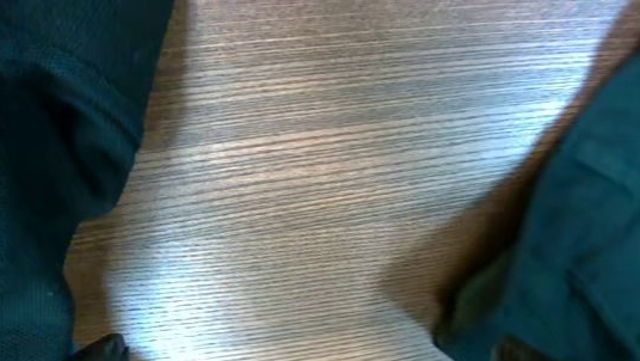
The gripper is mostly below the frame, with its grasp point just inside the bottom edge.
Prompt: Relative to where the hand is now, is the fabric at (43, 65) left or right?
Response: left

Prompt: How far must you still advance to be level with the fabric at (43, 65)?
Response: approximately 27 mm

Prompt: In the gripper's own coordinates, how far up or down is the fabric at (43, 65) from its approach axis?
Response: up by 64 mm

